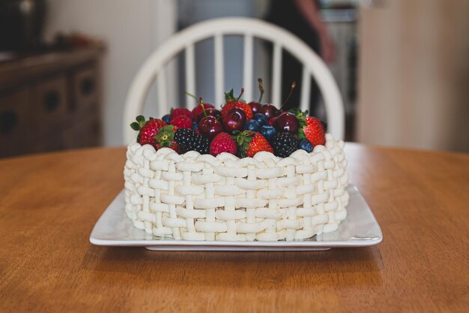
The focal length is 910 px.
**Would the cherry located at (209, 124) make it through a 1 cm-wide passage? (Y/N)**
N.

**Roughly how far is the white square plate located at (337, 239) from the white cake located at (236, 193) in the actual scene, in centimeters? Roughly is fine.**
I'd say 12 cm.

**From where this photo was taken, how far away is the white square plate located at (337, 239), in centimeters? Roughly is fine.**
Approximately 97 cm.

